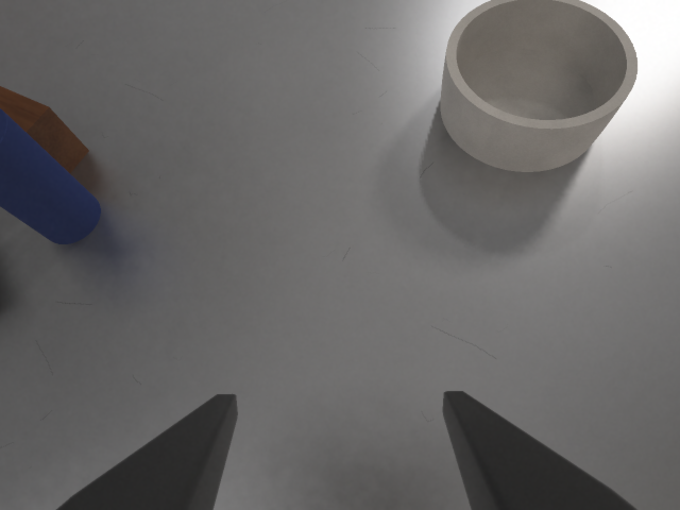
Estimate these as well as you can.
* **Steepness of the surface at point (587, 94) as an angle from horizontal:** 1°
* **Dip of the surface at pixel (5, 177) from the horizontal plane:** 90°
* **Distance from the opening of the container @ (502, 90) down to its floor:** 3.1 centimeters
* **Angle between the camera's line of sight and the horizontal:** 66°
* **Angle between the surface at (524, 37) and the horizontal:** 87°
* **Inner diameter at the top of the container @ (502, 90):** 7.8 centimeters
